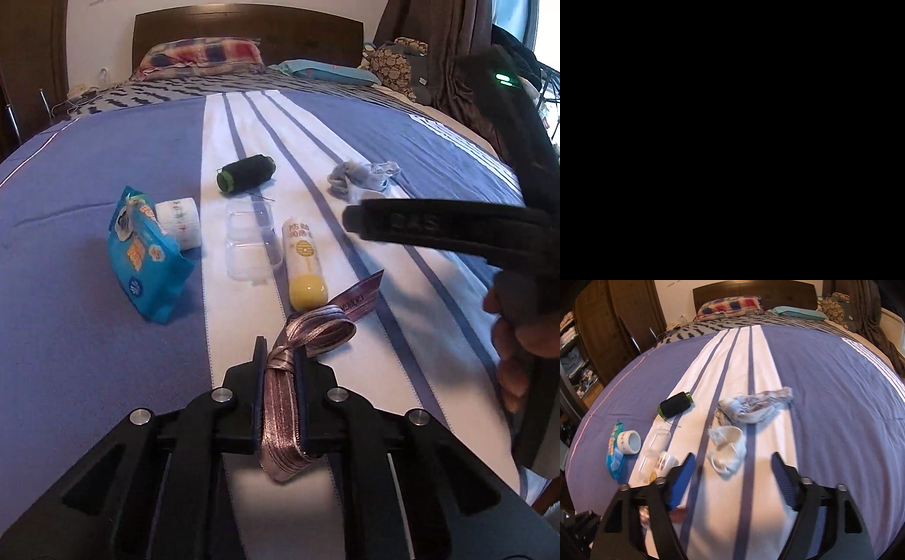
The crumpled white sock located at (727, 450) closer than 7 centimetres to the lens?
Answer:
No.
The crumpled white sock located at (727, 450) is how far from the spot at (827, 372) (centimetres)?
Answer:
About 24.4 centimetres.
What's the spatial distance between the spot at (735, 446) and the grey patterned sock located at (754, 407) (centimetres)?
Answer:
About 4.7 centimetres.
